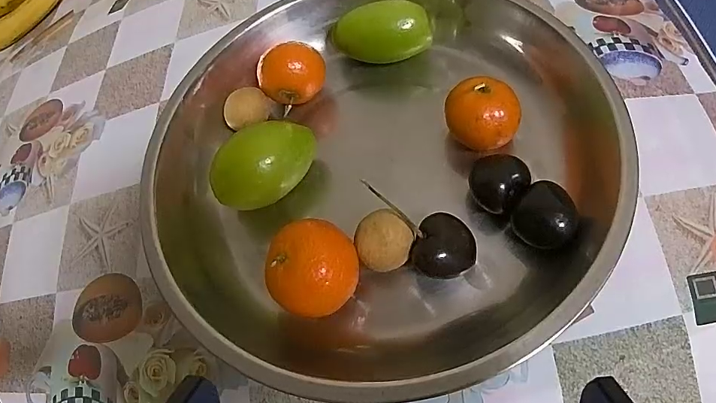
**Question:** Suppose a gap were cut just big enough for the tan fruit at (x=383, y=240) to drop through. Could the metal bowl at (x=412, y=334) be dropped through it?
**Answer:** no

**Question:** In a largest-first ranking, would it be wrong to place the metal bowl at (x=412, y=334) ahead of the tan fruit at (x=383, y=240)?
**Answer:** no

